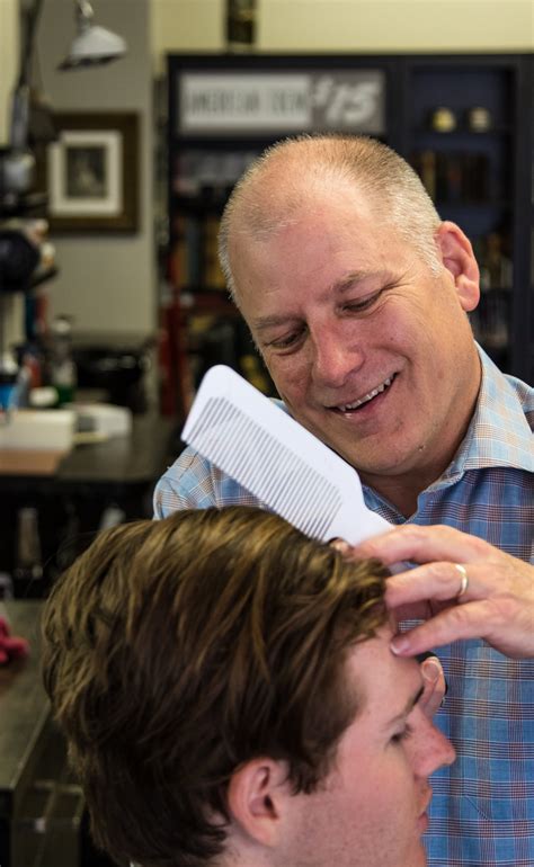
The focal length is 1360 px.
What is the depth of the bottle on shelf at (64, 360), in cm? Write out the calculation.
Opposite edges: (62, 315), (63, 405)
Physical span ≈ 36.7 cm
Span in pixels = √((63 − 62)² + (405 − 315)²) = 90 px
Depth = focal length × physical span / span in pixels = 1360 × 36.7 / 90 = 554.6 cm
